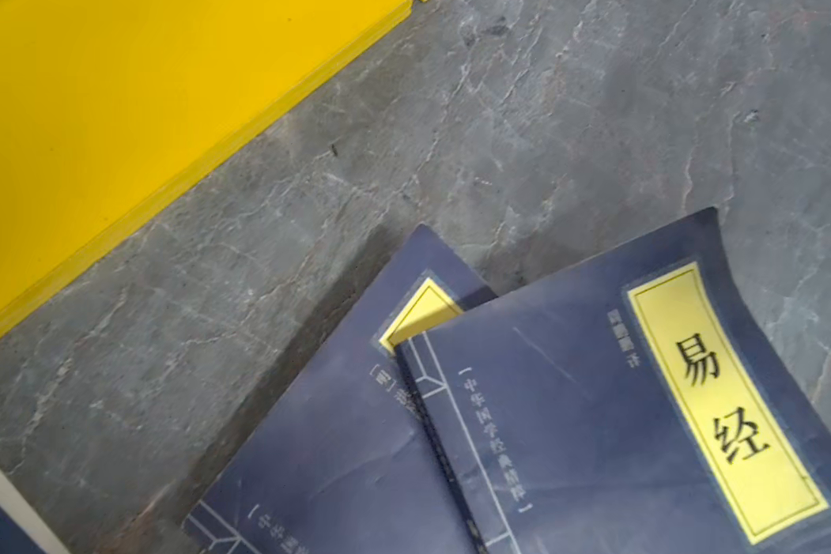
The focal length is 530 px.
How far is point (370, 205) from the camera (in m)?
0.229
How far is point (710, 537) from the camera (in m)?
0.175
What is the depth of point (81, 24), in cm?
22.3
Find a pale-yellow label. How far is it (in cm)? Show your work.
Location: (764, 480)
Endpoints: (686, 422), (754, 385)
Size in pixels = √((754 − 686)² + (422 − 385)²) = 77 px
Actual size ≈ 2.8 cm
Distance = focal length × actual size ÷ size in pixels = 530 × 2.8 ÷ 77 = 19.3 cm
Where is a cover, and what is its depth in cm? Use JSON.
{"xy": [659, 487], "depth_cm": 17.8}
